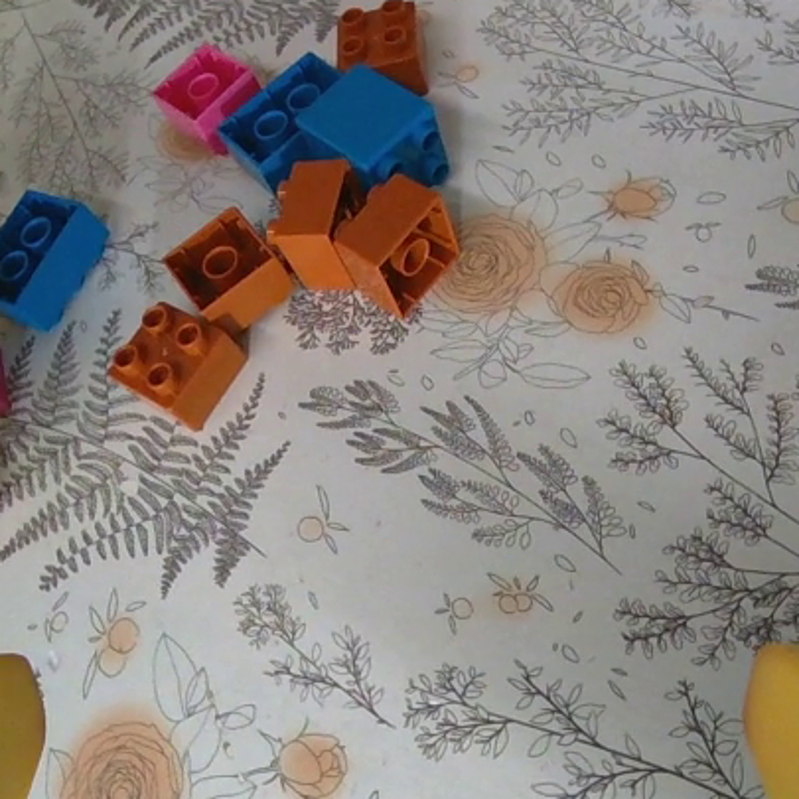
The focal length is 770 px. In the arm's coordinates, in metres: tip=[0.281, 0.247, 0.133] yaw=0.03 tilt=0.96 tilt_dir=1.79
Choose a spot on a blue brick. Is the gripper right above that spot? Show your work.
Blue brick: pixel (34, 267)
Where the gripper would land: (515, 749)
Gap right in the image ≈ -0.161 m
Gap up in the image ≈ 0.170 m
Image right, in the arm's axes = (cos(yaw), sin(yaw)) = (cos(0.03), sin(0.03)) = (1.000, 0.030)
Image up, in the arm's axes = (-sin(yaw), cos(yaw)) = (-0.030, 1.000)
Move = gap right * image right + gap up * image up = -0.161 * (1.000, 0.030) + 0.170 * (-0.030, 1.000) = (-0.166, 0.165) m
New position = tip + move = (0.281, 0.247) + (-0.166, 0.165) = (0.115, 0.412) m
Length of the move = sqrt((-0.166)^2 + 0.165^2) = 0.234 m
Lined up (within 0.02 m)? 0.234 >= 0.02, so no
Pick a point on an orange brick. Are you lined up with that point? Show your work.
Orange brick: pixel (178, 362)
Where the gripper would land: (515, 749)
Gap right in the image ≈ -0.095 m
Gap up in the image ≈ 0.117 m
Image right, in the arm's axes = (cos(yaw), sin(yaw)) = (cos(0.03), sin(0.03)) = (1.000, 0.030)
Image up, in the arm's axes = (-sin(yaw), cos(yaw)) = (-0.030, 1.000)
Move = gap right * image right + gap up * image up = -0.095 * (1.000, 0.030) + 0.117 * (-0.030, 1.000) = (-0.099, 0.114) m
New position = tip + move = (0.281, 0.247) + (-0.099, 0.114) = (0.182, 0.361) m
Length of the move = sqrt((-0.099)^2 + 0.114^2) = 0.151 m
Lined up (within 0.02 m)? 0.151 >= 0.02, so no
